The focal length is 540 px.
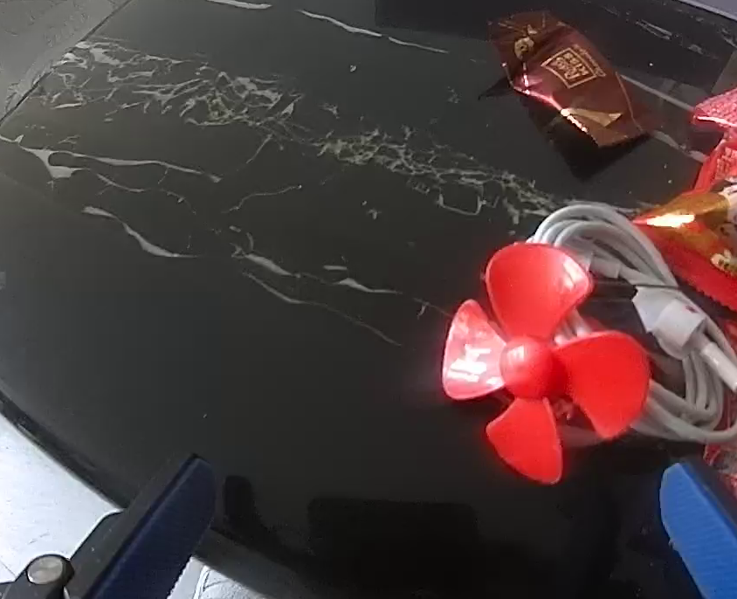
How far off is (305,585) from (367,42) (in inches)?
7.60

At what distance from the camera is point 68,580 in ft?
0.23

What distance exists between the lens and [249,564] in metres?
0.12

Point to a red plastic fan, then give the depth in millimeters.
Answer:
[537,365], 112 millimeters

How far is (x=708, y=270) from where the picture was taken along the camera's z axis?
133mm

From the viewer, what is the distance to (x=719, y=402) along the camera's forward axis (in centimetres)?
11.8

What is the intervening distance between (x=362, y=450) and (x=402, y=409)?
15 millimetres

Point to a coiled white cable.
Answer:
(642,335)

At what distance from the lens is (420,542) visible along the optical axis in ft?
0.40

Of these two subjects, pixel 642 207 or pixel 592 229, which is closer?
pixel 592 229

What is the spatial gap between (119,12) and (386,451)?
247mm

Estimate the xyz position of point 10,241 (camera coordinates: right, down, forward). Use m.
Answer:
(-0.133, -0.020, 0.165)

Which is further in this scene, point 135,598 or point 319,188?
point 319,188

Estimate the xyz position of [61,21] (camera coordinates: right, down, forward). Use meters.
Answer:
(-0.470, -0.401, 0.622)

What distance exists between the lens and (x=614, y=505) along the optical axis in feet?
0.40

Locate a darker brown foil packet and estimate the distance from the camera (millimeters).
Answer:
(568,86), 173 millimeters

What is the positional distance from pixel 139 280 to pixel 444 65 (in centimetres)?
13.6

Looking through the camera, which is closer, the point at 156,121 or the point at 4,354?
the point at 4,354

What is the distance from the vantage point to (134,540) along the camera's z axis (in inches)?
3.26

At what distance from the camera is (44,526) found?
793 mm
